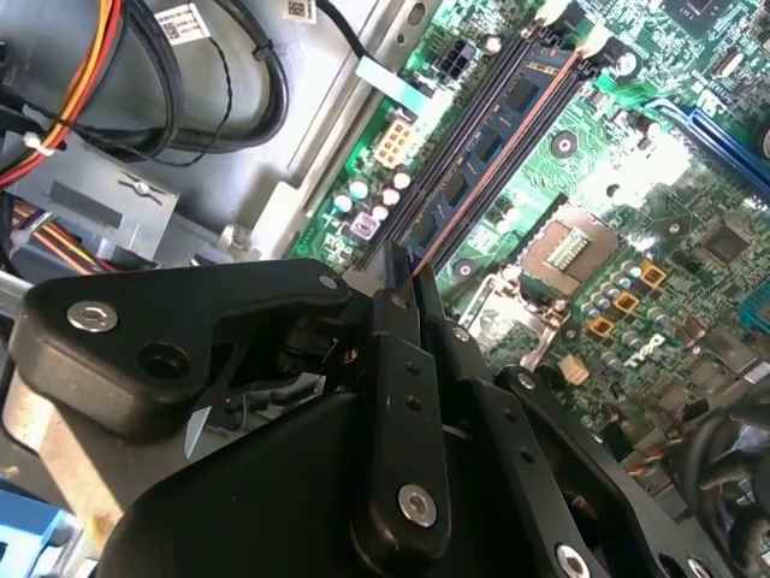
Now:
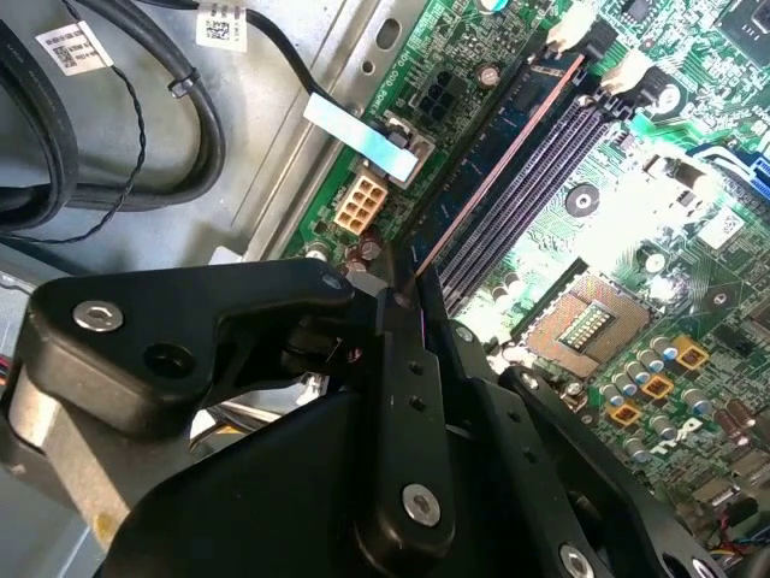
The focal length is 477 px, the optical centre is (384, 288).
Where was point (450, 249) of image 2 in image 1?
[460, 187]
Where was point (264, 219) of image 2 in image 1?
[315, 161]
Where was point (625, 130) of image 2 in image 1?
[595, 88]
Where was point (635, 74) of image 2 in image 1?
[599, 41]
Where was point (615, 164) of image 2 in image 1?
[588, 115]
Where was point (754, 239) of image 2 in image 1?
[699, 177]
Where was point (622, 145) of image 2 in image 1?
[594, 100]
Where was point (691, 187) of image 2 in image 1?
[647, 134]
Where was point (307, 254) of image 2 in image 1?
[352, 184]
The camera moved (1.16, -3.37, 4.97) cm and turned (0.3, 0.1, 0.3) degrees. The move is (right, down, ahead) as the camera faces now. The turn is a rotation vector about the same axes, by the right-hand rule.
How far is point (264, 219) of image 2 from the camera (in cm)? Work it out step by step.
Same point in image 1: (315, 161)
Lens distortion: small
With the camera's turn undone = (315, 161) rotated by (-0.3, -0.1, -0.3) degrees = (314, 164)
Parallax in y = 164 - 219 = -55 px
Pixels from centre = 164 - 288 = -124 px
Depth = (focal length * move down - pixels from centre * move ahead) / parallax = (477 * (-3.37) - (-124) * 4.97) / (-55) = (-1607.49 - (-616.28)) / (-55) = -991.21 / (-55) = 18.0 cm
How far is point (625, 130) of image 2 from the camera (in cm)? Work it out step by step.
Same point in image 1: (595, 88)
Lens distortion: small
With the camera's turn undone = (595, 88) rotated by (-0.3, -0.1, -0.3) degrees = (593, 90)
Parallax in y = 90 - 130 = -40 px
Pixels from centre = 90 - 288 = -198 px
Depth = (focal length * move down - pixels from centre * move ahead) / parallax = (477 * (-3.37) - (-198) * 4.97) / (-40) = (-1607.49 - (-984.06)) / (-40) = -623.43 / (-40) = 15.6 cm
